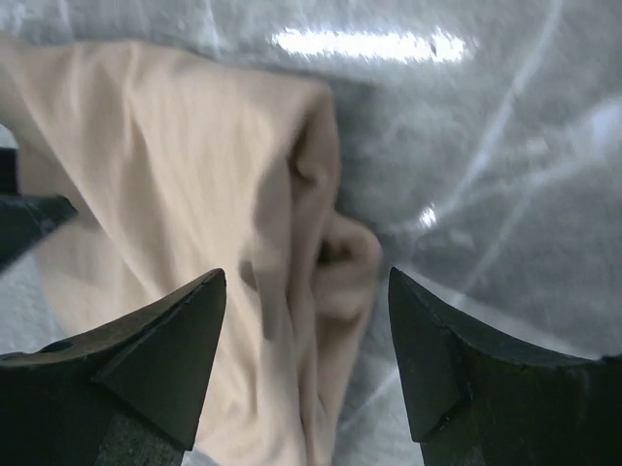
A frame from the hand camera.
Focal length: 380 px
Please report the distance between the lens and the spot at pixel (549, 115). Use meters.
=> 0.116
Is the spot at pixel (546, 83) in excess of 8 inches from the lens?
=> Nope
